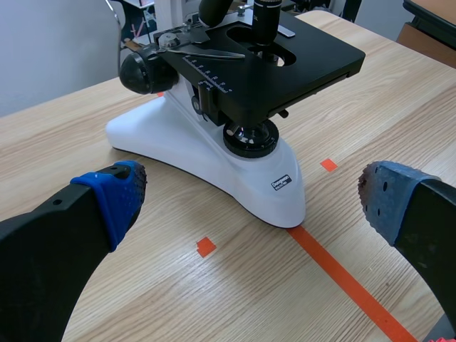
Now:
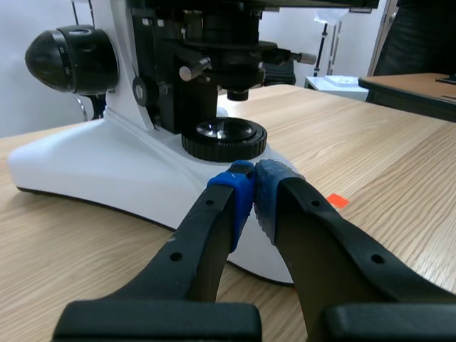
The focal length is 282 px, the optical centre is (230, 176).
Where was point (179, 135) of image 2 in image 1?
[221, 128]
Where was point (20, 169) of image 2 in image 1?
[115, 138]
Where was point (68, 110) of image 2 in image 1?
[100, 14]
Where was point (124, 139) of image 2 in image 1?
[183, 124]
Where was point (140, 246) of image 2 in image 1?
[196, 194]
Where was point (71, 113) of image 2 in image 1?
[104, 18]
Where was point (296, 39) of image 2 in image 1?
out of view
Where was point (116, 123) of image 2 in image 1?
[176, 107]
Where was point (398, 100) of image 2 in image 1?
[439, 30]
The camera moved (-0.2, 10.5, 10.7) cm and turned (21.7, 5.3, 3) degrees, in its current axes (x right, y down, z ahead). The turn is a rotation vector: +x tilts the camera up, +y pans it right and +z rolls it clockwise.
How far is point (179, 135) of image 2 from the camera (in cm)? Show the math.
Match in image 1: (221, 128)
Lens distortion: small
Without the rotation = (221, 128) rotated by (-21.7, -5.3, -3) degrees = (195, 237)
Disparity in y = 237 - 135 = 102 px
Pixels from centre = 237 - 176 = 61 px
Depth = (focal length * move down - pixels from centre * move ahead) / disparity = (282 * 10.5 - 61 * 10.7) / 102 = (2961 - 652.7) / 102 = 2308.3 / 102 = 22.6 cm
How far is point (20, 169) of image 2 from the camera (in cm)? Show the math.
Match in image 1: (115, 138)
Lens distortion: small
Without the rotation = (115, 138) rotated by (-21.7, -5.3, -3) degrees = (80, 255)
Disparity in y = 255 - 169 = 86 px
Pixels from centre = 255 - 176 = 79 px
Depth = (focal length * move down - pixels from centre * move ahead) / disparity = (282 * 10.5 - 79 * 10.7) / 86 = (2961 - 845.3) / 86 = 2115.7 / 86 = 24.6 cm
